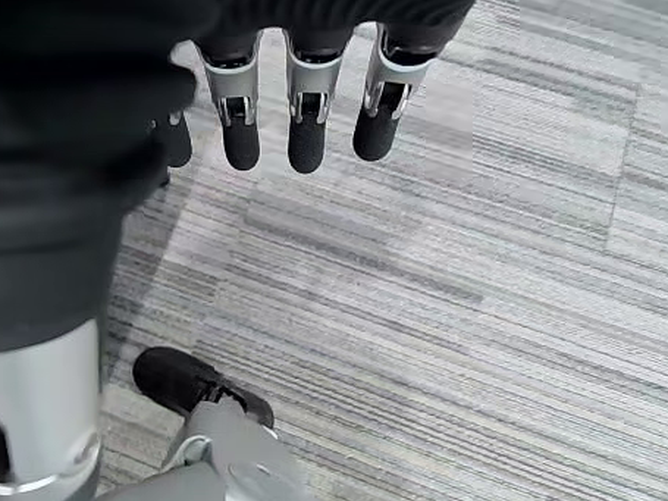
Q: Which is further into the scene, pixel x=486, y=31 or pixel x=69, y=256?
A: pixel x=486, y=31
Q: Is pixel x=81, y=475 more in the foreground than pixel x=78, y=271?
A: no
Q: Find the distance between pixel x=298, y=313 and the camera.
A: approx. 62.4 cm
Q: What's the length of the vector from pixel x=69, y=256 to pixel x=417, y=272?
A: approx. 61.5 cm
Q: From the viewpoint of this shot, is pixel x=417, y=272 under 40 cm away?
A: no
